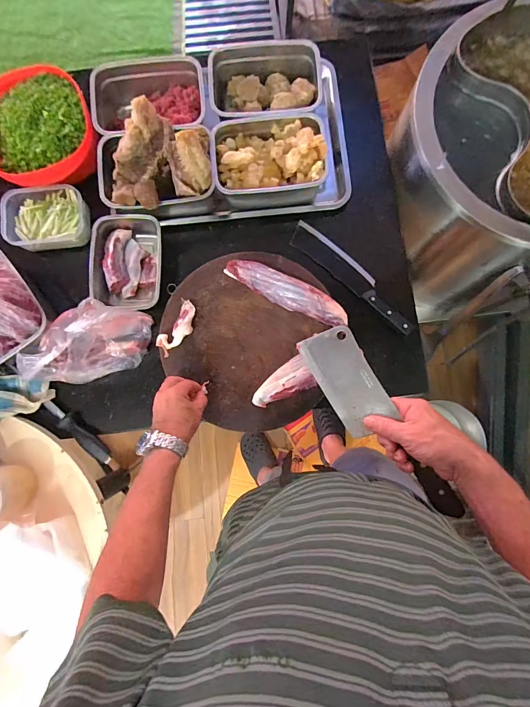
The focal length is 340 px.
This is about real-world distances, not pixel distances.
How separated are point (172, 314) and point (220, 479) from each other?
0.835 meters

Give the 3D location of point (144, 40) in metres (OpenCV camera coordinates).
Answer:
(-0.544, -1.416, 1.533)

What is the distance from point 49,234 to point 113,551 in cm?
58.5

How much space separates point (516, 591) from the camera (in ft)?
0.899

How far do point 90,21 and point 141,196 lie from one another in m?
1.890

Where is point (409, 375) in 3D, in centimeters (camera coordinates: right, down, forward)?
(27.7, 4.3, 64.9)

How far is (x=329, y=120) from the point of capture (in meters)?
0.703

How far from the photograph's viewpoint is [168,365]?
625 mm

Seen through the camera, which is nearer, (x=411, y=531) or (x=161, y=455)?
(x=411, y=531)

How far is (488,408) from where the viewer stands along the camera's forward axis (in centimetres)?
120.8

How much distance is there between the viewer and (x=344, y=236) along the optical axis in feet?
2.232

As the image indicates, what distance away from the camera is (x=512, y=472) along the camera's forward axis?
1.199m

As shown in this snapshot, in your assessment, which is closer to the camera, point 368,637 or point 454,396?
point 368,637

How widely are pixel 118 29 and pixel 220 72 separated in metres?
1.472

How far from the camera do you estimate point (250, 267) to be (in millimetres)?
624

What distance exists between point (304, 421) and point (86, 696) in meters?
1.081

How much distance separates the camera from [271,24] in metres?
1.523

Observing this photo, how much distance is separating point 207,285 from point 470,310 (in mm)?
734

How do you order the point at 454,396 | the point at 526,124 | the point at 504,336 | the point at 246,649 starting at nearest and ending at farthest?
the point at 246,649
the point at 526,124
the point at 504,336
the point at 454,396

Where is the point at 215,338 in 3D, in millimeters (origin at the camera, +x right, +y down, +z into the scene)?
(-93, -29, 635)

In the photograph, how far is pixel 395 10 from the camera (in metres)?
1.493

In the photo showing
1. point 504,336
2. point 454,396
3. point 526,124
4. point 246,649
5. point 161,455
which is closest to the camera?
point 246,649

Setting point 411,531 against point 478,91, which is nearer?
point 411,531
